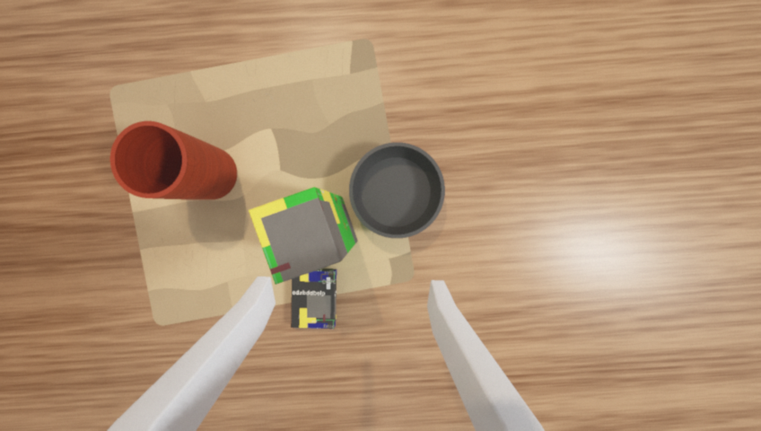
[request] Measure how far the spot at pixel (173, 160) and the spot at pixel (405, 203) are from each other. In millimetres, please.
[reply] 241
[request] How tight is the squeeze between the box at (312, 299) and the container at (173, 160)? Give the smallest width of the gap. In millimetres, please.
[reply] 109
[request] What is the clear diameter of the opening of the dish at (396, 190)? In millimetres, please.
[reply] 87
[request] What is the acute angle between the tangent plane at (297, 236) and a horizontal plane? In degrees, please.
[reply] 0
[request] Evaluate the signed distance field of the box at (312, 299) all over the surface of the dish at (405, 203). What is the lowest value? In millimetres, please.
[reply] 60
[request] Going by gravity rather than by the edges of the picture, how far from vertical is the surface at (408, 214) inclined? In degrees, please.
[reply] 90
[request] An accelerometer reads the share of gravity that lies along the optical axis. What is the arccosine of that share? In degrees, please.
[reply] 1
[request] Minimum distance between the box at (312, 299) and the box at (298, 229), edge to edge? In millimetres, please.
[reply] 15
